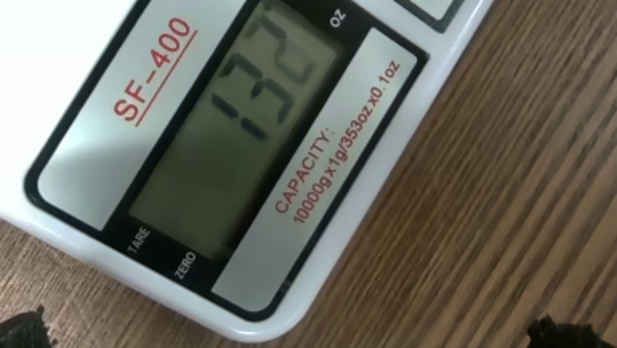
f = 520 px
<question>Tell me the distance from the viewpoint to the spot at (326, 61).</question>
<answer>11 centimetres</answer>
<question>What depth would a depth sensor at the camera report for the spot at (266, 316)?</question>
<answer>11 centimetres</answer>
<question>Distance of the spot at (199, 44) from the lens?</question>
<answer>10 centimetres</answer>
<question>How much distance separates the camera from the spot at (225, 265)?</question>
<answer>11 centimetres</answer>
<question>what is distance of the spot at (242, 0) to the camera</question>
<answer>10 centimetres</answer>
<question>how far away is the spot at (266, 316) from the spot at (242, 0)</question>
<answer>6 centimetres</answer>
<question>How much distance lies between the spot at (279, 186) and the spot at (326, 61), point to point?</question>
<answer>3 centimetres</answer>
